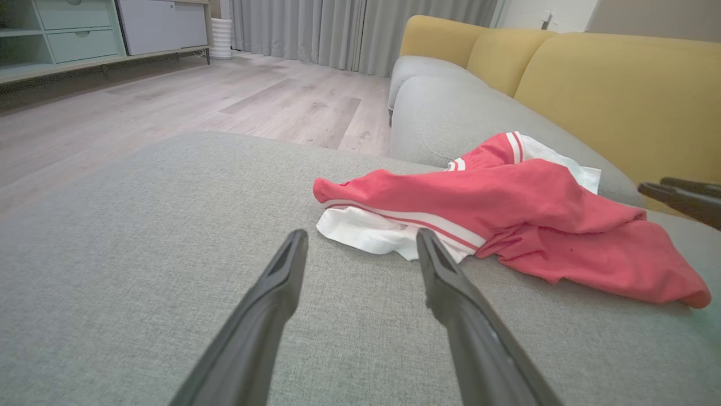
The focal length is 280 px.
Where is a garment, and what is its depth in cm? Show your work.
Location: (507, 209)
Edge pixels: (504, 263), (540, 159)
Size in pixels = sqrt((540 - 504)^2 + (263 - 159)^2) = 110 px
Physical size ≈ 9.5 cm
Distance = focal length * physical size / size in pixels = 280 * 9.5 / 110 = 24.2 cm
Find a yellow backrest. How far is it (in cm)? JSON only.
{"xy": [619, 96], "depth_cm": 78.0}
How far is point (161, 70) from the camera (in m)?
2.093
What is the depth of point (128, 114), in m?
1.332
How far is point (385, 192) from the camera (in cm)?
23.3
